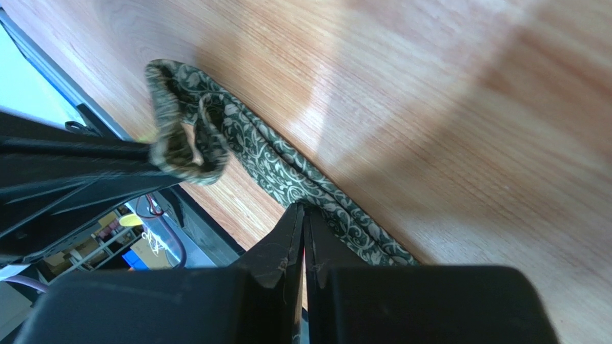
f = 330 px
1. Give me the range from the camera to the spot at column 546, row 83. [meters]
0.061 meters.
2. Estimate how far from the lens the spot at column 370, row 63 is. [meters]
0.085 meters.
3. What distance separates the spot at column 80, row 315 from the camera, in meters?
0.032 meters.
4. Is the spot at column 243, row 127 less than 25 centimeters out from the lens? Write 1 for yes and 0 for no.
1
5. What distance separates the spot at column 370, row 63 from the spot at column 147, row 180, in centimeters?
11.1 centimeters.
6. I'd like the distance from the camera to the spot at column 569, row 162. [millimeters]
66 millimeters.
